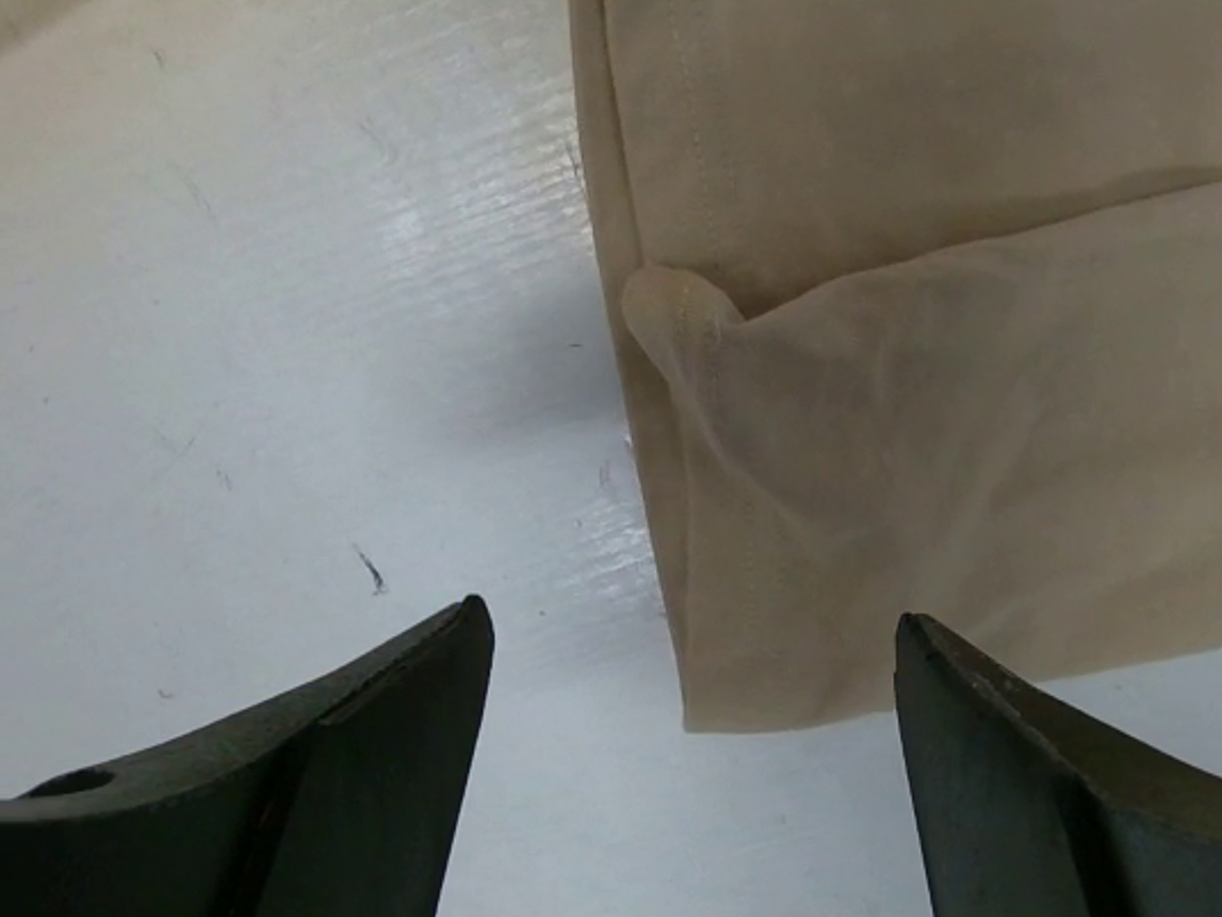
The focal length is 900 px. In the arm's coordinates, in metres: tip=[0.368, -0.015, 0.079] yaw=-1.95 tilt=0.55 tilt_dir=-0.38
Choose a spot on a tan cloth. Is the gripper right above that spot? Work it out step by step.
Tan cloth: at (1147, 425)
Where the gripper would land: (702, 518)
Gap right in the image ≈ 0.101 m
Gap up in the image ≈ 0.022 m
Image right, in the arm's axes = (cos(yaw), sin(yaw)) = (cos(-1.95), sin(-1.95)) = (-0.370, -0.929)
Image up, in the arm's axes = (-sin(yaw), cos(yaw)) = (0.929, -0.370)
Move = gap right × image right + gap up × image up = 0.101 × (-0.370, -0.929) + 0.022 × (0.929, -0.370) = (-0.017, -0.102) m
New position = tip + move = (0.368, -0.015) + (-0.017, -0.102) = (0.351, -0.117) m
Length of the move = √((-0.017)² + (-0.102)²) = 0.103 m
Lined up (within 0.02 m)? 0.103 ≥ 0.02, so no
